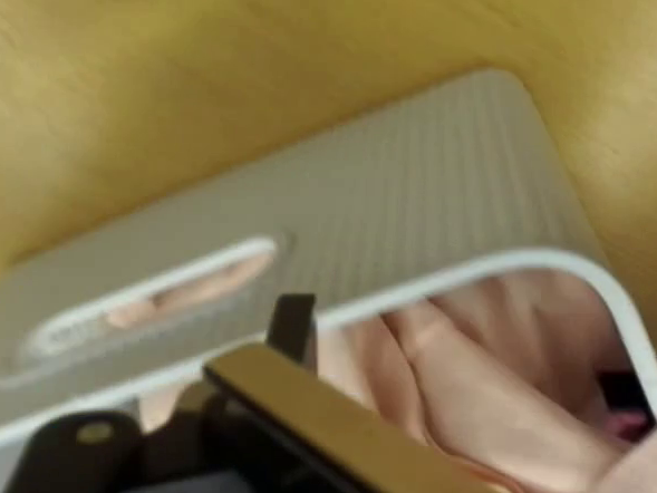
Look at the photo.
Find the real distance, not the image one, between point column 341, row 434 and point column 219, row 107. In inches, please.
about 10.7 in
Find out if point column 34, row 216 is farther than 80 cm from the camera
no
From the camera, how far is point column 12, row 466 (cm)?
about 39.2 cm
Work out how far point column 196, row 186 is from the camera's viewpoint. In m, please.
about 0.372 m
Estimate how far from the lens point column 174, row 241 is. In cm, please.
about 32.4 cm
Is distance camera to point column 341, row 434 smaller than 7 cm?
no
